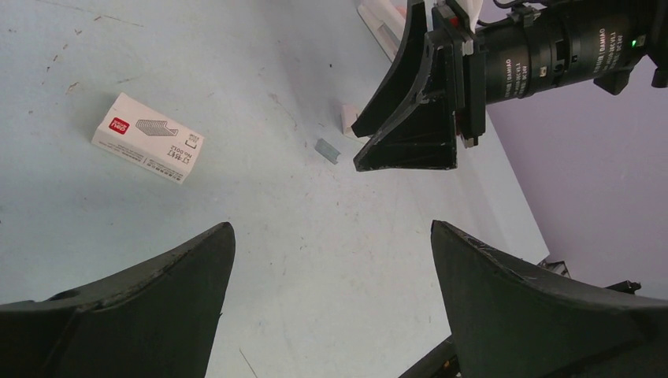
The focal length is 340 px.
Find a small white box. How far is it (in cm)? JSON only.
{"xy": [138, 134], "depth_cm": 19.9}
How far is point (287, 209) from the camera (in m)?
0.274
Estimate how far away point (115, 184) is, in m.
0.196
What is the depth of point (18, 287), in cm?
15.3
